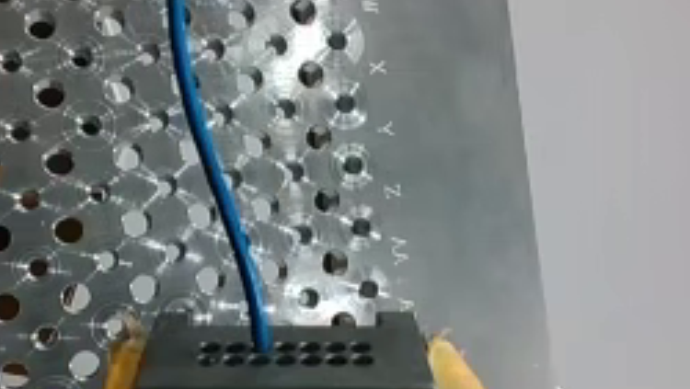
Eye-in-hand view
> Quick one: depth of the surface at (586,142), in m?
0.314 m
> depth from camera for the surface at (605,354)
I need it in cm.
31.0 cm
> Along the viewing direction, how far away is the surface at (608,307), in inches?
12.3 in
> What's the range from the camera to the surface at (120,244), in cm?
24.0 cm
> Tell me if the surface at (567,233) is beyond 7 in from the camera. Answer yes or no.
Yes
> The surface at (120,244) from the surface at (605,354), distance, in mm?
181 mm
